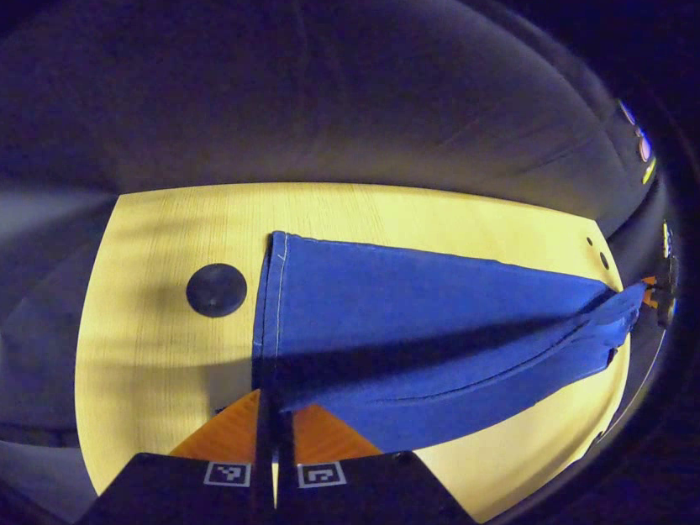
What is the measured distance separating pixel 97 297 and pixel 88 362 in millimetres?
77

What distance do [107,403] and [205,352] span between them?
4.85 inches

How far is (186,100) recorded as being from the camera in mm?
120

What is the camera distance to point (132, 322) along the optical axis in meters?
0.177

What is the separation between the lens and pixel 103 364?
15.1cm

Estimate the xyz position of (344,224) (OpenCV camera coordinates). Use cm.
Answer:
(-0.5, -4.5, 27.9)

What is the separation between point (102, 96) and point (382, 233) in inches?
11.31

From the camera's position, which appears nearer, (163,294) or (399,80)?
(399,80)

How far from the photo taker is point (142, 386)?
157 millimetres

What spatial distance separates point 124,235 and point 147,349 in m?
0.141

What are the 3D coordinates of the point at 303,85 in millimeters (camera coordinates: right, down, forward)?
(-19, -128, 135)

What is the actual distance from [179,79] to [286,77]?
0.212 ft

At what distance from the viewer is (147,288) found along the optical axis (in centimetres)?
19.4

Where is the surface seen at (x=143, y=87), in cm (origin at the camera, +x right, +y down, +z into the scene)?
(-11.1, -12.6, 9.2)

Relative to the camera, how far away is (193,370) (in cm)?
17.9

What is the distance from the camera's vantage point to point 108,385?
0.144 m

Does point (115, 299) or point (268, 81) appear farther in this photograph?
point (115, 299)

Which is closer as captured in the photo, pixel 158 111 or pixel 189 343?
pixel 158 111

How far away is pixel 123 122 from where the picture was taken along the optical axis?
0.115m

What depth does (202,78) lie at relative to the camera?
10.5 cm

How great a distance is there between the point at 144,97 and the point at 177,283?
18.3 cm
